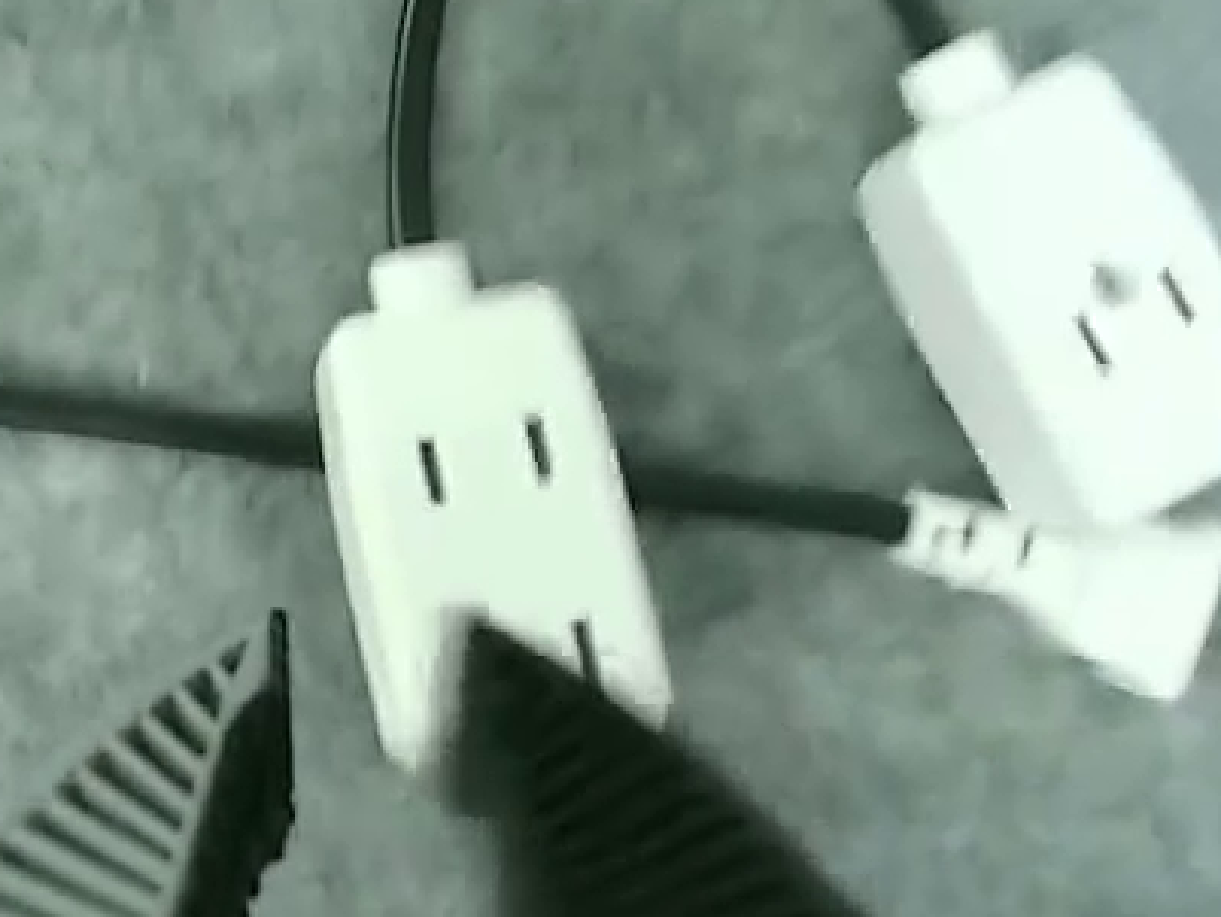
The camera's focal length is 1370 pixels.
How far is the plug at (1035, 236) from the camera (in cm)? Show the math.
Physical span ≈ 5.7 cm
Endpoints: (934, 57), (1182, 496)
Span in pixels = √((1182 - 934)² + (496 - 57)²) = 504 px
Depth = focal length × physical span / span in pixels = 1370 × 5.7 / 504 = 15.5 cm
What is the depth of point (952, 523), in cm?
17.0
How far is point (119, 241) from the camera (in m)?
0.159
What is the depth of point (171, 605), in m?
0.163
